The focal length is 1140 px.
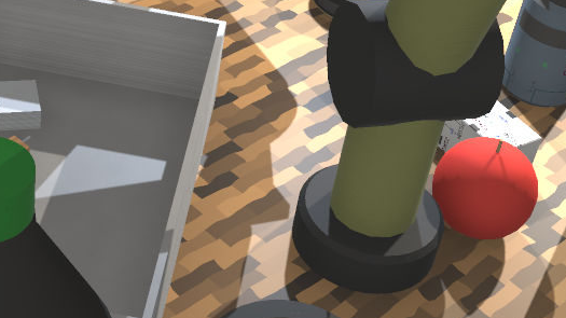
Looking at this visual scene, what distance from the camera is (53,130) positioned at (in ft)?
2.683

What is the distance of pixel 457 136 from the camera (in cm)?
85.6

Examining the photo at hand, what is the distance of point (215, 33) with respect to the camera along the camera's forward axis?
83.3 centimetres

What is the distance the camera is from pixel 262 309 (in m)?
0.657

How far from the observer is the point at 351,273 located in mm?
733

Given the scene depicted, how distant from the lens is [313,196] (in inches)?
29.86

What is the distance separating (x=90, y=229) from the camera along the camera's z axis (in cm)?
74.8

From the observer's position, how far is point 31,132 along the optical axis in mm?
813

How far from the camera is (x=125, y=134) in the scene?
828 millimetres

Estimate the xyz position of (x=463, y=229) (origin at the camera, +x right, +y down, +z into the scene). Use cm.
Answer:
(12.3, 4.8, 78.0)

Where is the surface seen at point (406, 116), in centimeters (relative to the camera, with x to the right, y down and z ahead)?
(7.2, -2.5, 66.4)

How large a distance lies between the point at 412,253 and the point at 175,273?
0.501 ft

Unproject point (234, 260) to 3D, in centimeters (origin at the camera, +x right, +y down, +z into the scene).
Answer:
(-3.2, 6.7, 75.1)
